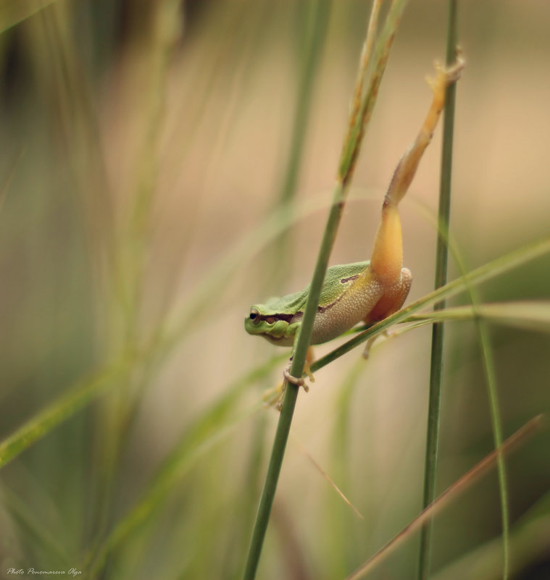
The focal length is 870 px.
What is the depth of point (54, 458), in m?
0.25
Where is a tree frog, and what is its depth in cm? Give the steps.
Pixel: (363, 276)
Edge pixels: (302, 384), (461, 59)
Apparent span = √((461 - 302)² + (384 - 59)²) = 362 px
Real span ≈ 8.0 cm
Distance from the camera = focal length × real span / apparent span = 870 × 8.0 / 362 = 19.2 cm
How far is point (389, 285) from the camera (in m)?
0.19
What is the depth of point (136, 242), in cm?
19.7
